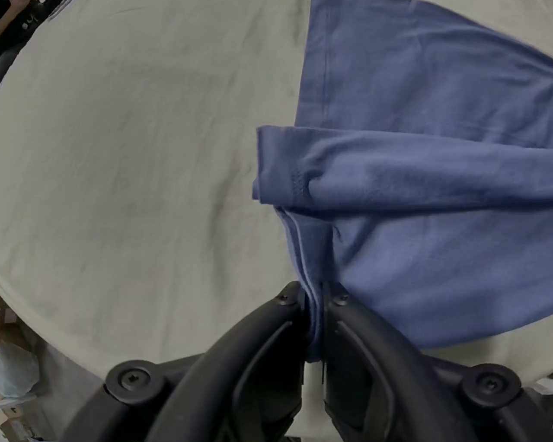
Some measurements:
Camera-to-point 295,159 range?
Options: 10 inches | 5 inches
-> 5 inches
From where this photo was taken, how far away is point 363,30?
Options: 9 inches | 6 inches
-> 6 inches
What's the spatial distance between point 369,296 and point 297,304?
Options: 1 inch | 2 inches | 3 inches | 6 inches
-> 2 inches
